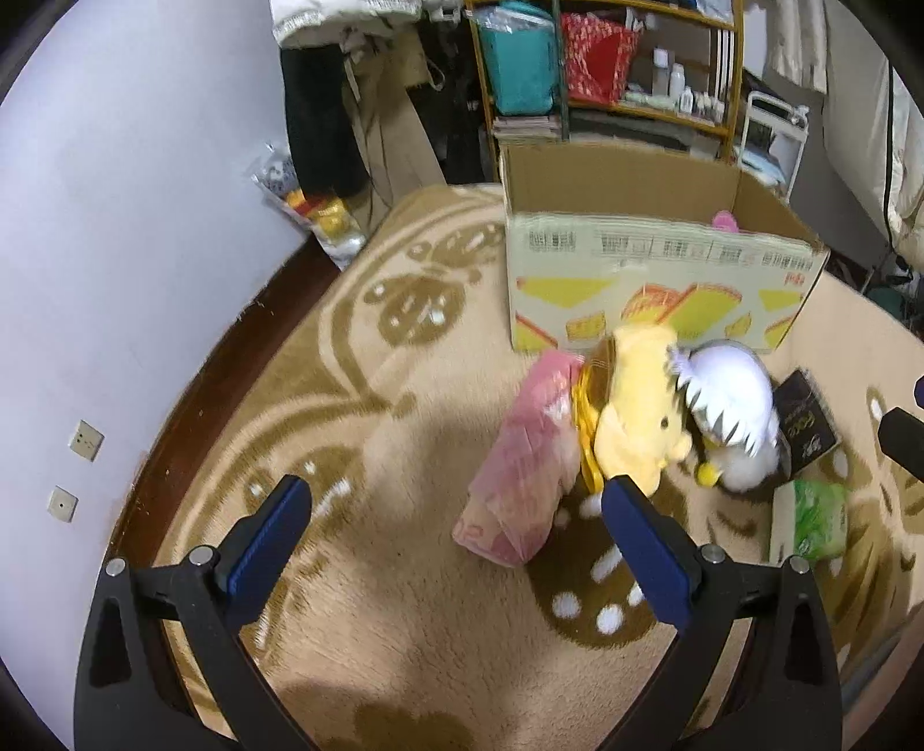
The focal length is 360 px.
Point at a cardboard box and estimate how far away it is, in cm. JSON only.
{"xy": [611, 238], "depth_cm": 16.8}
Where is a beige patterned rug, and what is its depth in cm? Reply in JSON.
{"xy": [390, 637], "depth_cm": 16.4}
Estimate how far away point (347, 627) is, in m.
0.169
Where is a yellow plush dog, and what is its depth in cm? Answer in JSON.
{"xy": [627, 402], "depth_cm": 17.8}
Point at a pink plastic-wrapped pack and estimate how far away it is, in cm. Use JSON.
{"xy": [531, 468], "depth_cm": 18.3}
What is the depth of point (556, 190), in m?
0.280
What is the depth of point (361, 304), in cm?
34.0
